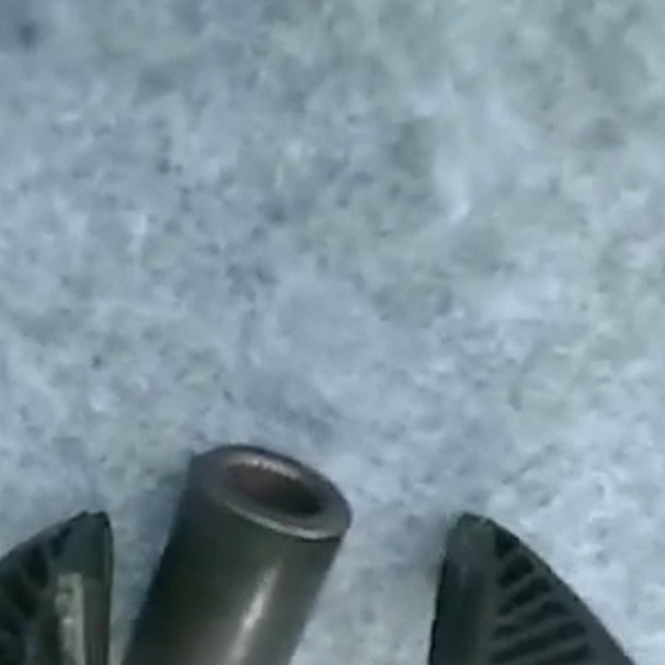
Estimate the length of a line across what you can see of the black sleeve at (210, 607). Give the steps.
Real size ≈ 1.8 cm
Edge pixels: (151, 587), (299, 639)
Size in pixels = sqrt((299 - 151)^2 + (639 - 587)^2) = 157 px
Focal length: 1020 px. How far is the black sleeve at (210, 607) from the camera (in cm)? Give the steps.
Distance = focal length * real size / size in pixels = 1020 * 1.8 / 157 = 11.7 cm
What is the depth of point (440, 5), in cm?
10.1
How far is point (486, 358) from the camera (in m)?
0.11
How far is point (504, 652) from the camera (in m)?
0.10
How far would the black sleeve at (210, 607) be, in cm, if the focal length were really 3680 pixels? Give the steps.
Distance = focal length * real size / size in pixels = 3680 * 1.8 / 157 = 42.2 cm
